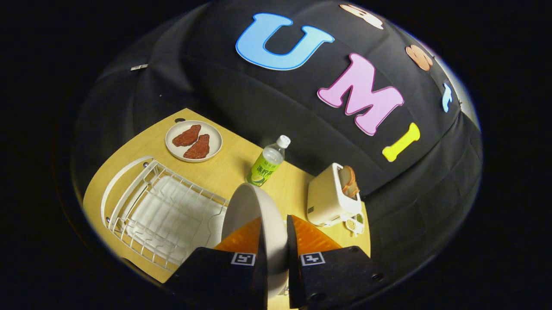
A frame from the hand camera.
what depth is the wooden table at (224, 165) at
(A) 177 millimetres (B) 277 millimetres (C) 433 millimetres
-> C
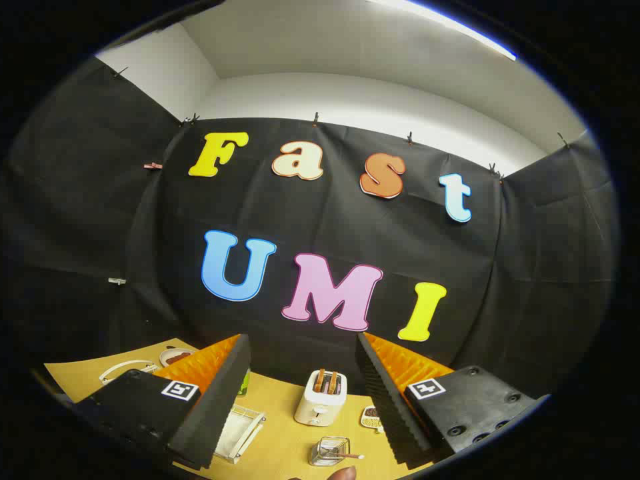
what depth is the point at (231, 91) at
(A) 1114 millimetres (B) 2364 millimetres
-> A
